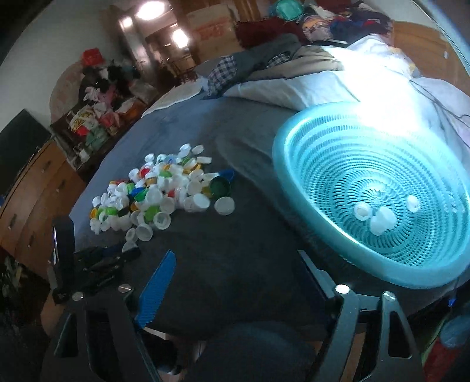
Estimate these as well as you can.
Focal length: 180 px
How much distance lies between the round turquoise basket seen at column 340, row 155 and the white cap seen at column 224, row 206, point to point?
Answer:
about 10.4 in
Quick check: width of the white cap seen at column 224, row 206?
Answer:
about 1.4 in
